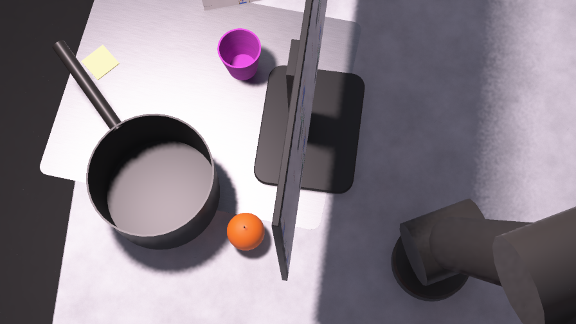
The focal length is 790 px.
Along the camera's viewing axis, the cup at (240, 53) is 5 ft out.
From the lens, the monitor at (324, 131) is about 4 ft away.
In camera coordinates, the tile at (100, 62) has a depth of 5 ft.
Relative to the camera, the pot at (148, 172) sits at a depth of 4 ft.
Between the point at (465, 32) and the point at (60, 206), the object deeper in the scene is the point at (60, 206).
The point at (322, 105) has a depth from the camera of 4 ft.
